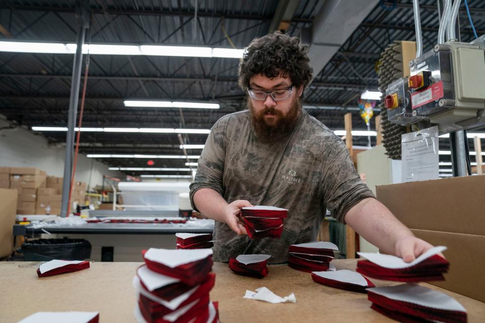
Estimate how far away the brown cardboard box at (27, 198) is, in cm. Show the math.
Edge pixels: (18, 197), (36, 198)
Real span ≈ 40.2 cm
Apparent span = sqrt((36 - 18)^2 + (198 - 197)^2) = 18 px
Focal length ≈ 310 px
Depth = focal length * real span / apparent span = 310 * 40.2 / 18 = 692.3 cm
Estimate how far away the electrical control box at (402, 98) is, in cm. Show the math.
Edge pixels: (393, 82), (408, 125)
Real span ≈ 18.6 cm
Apparent span = sqrt((408 - 393)^2 + (125 - 82)^2) = 46 px
Depth = focal length * real span / apparent span = 310 * 18.6 / 46 = 125.3 cm
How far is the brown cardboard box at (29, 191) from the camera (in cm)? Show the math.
Edge pixels: (20, 191), (36, 192)
Real span ≈ 36.5 cm
Apparent span = sqrt((36 - 20)^2 + (192 - 191)^2) = 16 px
Depth = focal length * real span / apparent span = 310 * 36.5 / 16 = 707.2 cm
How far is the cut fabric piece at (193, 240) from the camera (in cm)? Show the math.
Edge pixels: (175, 238), (212, 239)
Real span ≈ 12.8 cm
Apparent span = sqrt((212 - 175)^2 + (239 - 238)^2) = 37 px
Depth = focal length * real span / apparent span = 310 * 12.8 / 37 = 107.2 cm
